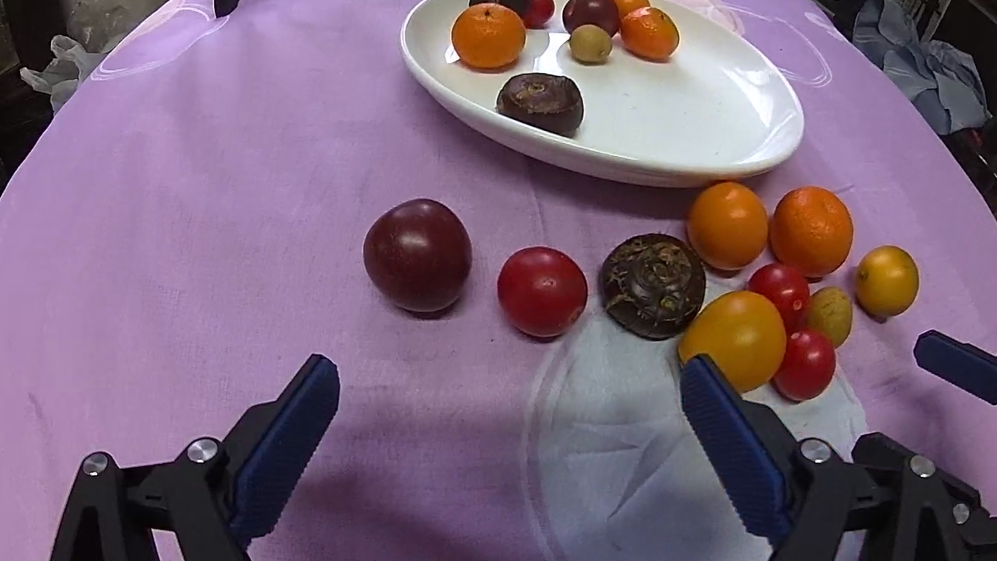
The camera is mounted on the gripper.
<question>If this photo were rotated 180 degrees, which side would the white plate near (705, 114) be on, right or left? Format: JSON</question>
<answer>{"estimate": "left"}</answer>
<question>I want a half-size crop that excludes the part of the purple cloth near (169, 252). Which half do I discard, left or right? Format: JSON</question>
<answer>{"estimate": "left"}</answer>
